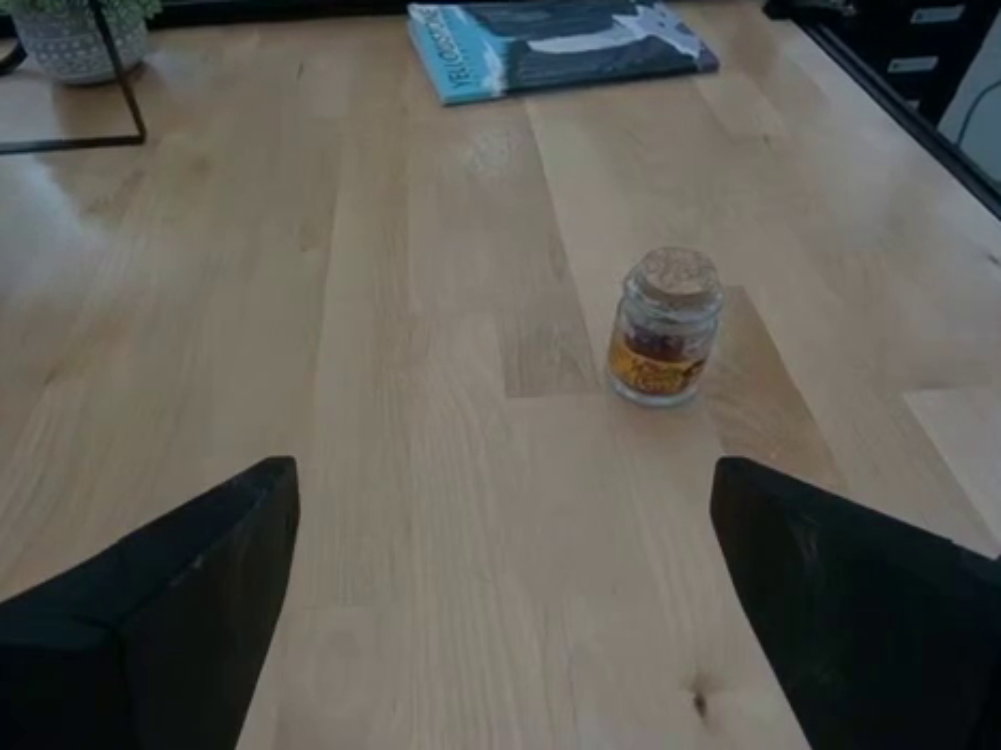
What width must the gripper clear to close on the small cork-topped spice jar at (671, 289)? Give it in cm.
~3.8 centimeters
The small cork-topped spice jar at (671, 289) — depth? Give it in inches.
~10.4 inches
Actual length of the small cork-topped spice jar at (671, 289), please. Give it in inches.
~2.6 inches
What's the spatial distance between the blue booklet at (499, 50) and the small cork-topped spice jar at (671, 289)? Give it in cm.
~35.4 centimeters
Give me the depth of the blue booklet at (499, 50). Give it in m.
~0.540 meters
